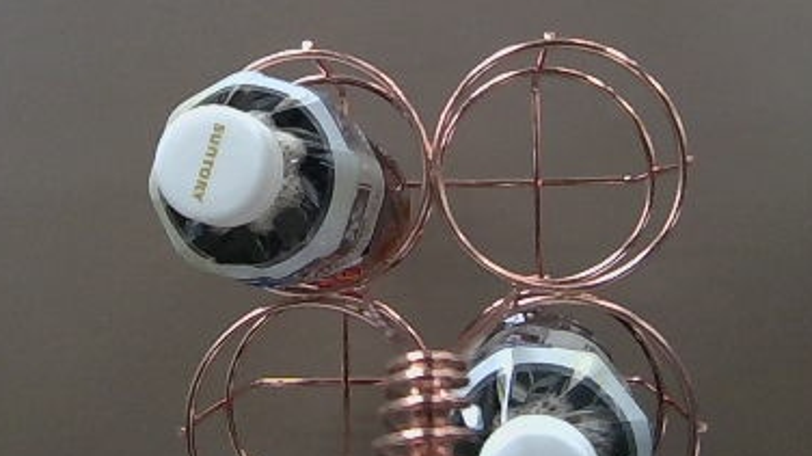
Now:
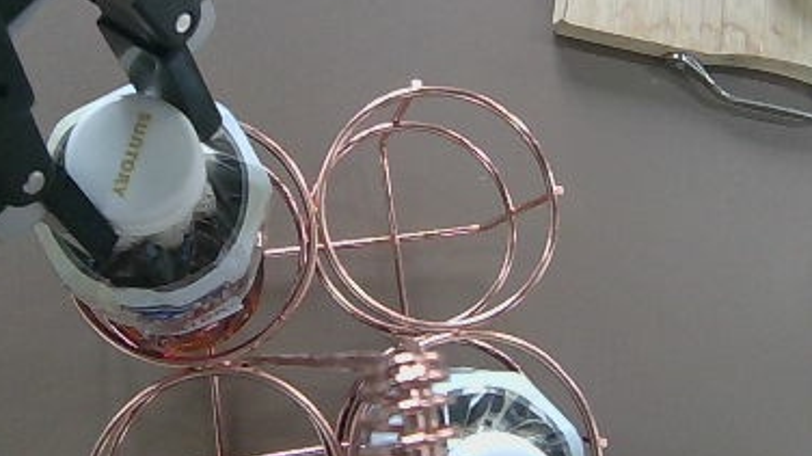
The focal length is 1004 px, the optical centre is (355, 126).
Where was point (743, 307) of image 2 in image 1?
out of view
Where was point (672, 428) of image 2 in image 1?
[725, 96]
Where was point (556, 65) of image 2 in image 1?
out of view
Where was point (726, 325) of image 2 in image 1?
out of view
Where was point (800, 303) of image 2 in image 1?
out of view
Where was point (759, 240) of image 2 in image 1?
out of view
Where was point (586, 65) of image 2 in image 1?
out of view
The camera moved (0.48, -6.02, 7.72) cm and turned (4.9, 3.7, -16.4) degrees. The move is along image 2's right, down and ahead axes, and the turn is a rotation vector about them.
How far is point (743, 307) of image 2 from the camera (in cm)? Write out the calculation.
Match in image 1: out of view, so can't triangulate
Depth: about 49.2 cm
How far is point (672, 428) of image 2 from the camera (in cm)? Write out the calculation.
Match in image 1: (725, 96)
Lens distortion: small
Corrected for the turn = (725, 96) rotated by (-4.9, -3.7, 16.4) degrees = (637, 276)
Disparity in y = 276 - 428 = -152 px
Pixels from centre = 276 - 126 = 150 px
Depth = (focal length * move down - pixels from centre * move ahead) / disparity = (1004 * (-6.02) - 150 * 7.72) / (-152) = (-6044.08 - 1158) / (-152) = -7202.08 / (-152) = 47.4 cm
